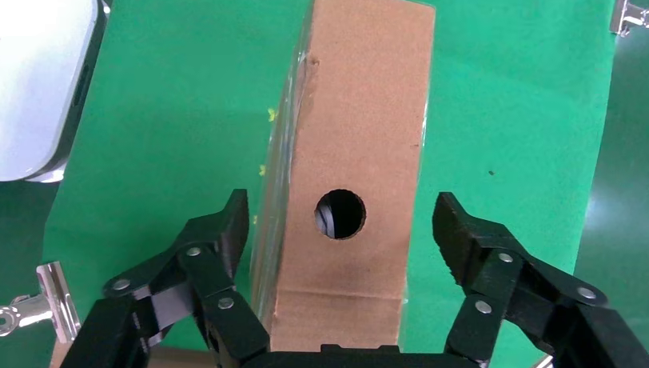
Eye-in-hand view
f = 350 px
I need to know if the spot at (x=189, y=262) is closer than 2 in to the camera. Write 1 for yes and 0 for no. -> 0
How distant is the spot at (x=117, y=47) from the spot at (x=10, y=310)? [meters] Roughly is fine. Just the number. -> 0.29
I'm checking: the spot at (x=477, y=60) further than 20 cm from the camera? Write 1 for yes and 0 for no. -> 1
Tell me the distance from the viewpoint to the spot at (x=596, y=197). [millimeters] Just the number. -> 445
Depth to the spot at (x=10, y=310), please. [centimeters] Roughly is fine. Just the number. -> 34
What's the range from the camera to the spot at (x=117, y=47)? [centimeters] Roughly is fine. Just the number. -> 38
